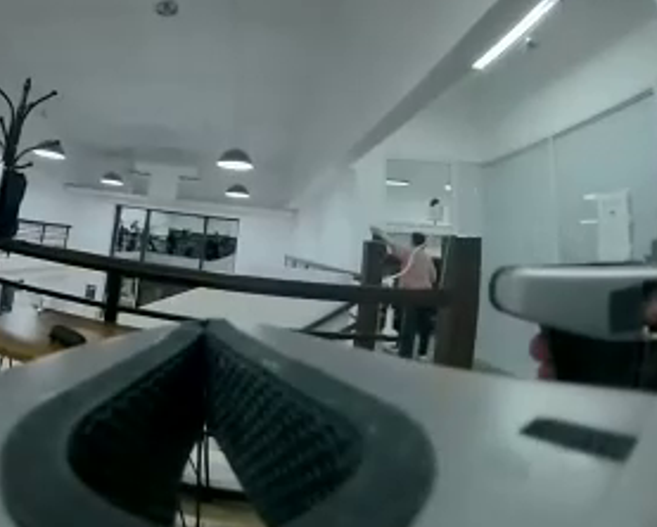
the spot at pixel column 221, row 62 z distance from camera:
4.178 metres.
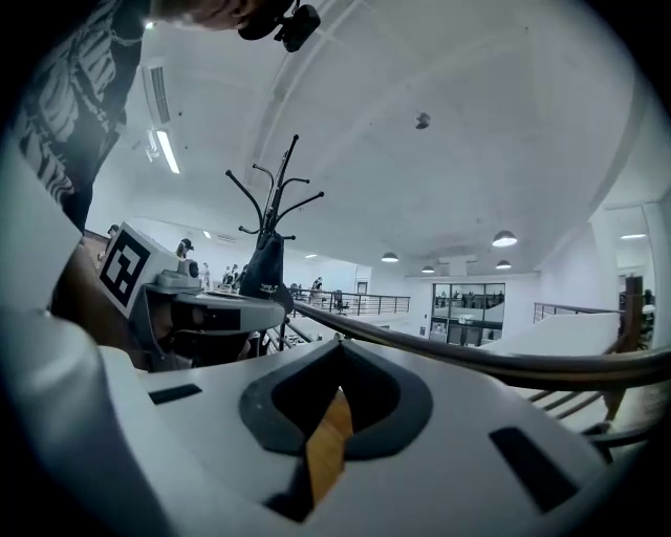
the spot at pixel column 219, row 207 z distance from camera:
3.487 metres.
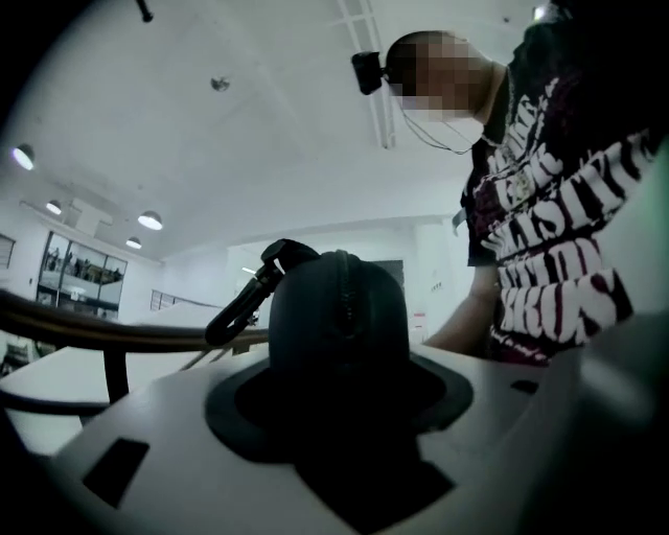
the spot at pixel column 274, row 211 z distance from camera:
2.356 metres.
